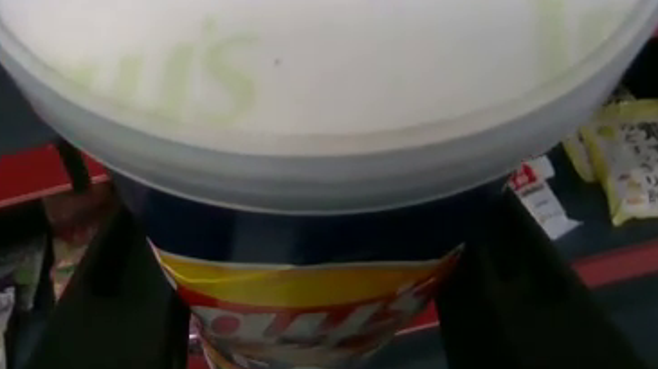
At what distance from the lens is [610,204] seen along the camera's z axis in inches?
31.92

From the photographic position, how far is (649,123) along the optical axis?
0.867m

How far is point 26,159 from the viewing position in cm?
43.6

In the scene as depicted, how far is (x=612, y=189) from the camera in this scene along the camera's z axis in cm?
81.1

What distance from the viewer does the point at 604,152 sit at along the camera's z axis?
837 millimetres

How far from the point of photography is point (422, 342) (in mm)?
1149

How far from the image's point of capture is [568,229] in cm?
79.6

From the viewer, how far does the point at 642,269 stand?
796mm
